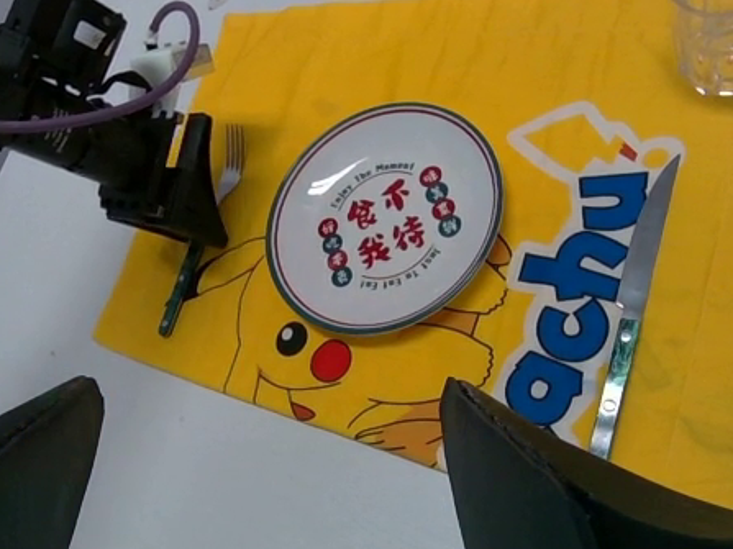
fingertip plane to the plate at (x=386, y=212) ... 319 millimetres.
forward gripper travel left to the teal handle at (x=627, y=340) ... 167 millimetres.
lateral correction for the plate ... Right.
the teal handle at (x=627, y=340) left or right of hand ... Right.
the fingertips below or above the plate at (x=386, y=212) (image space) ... Below.
